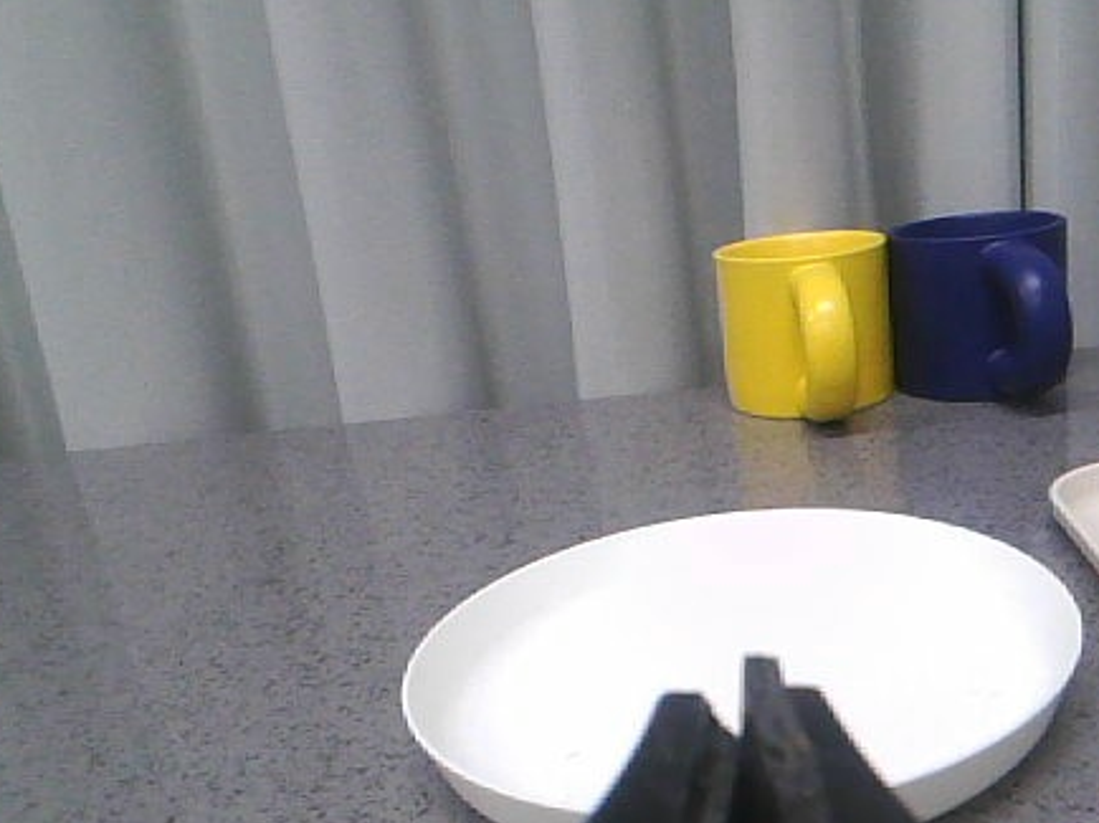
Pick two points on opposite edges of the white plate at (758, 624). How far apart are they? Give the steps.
True size ≈ 17.8 cm
Edge pixels: (400, 698), (1082, 646)
Size in the image = √((1082 - 400)² + (698 - 646)²) = 684 px
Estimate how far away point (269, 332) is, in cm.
71.8
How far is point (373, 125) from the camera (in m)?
0.665
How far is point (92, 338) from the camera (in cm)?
68.9
